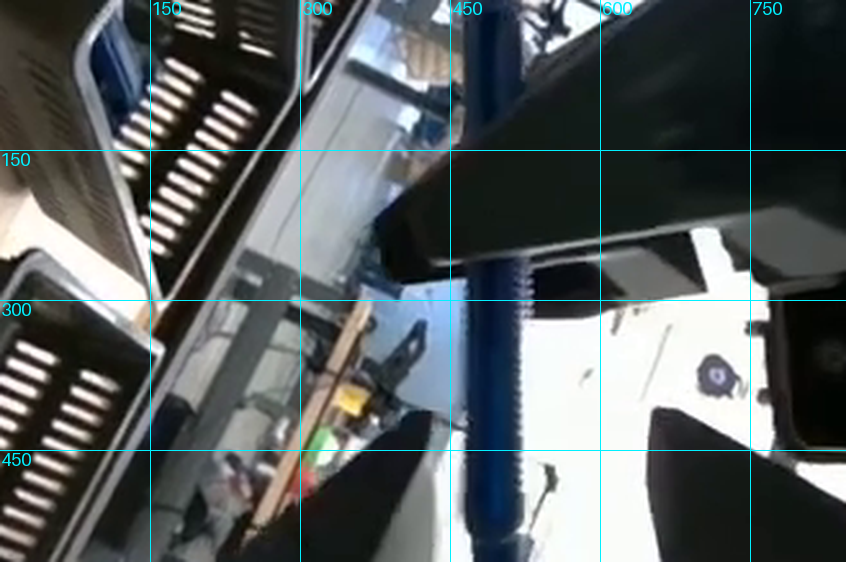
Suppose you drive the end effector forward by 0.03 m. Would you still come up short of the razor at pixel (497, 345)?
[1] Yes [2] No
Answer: 2
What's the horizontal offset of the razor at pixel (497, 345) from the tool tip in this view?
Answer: 0.008 m left
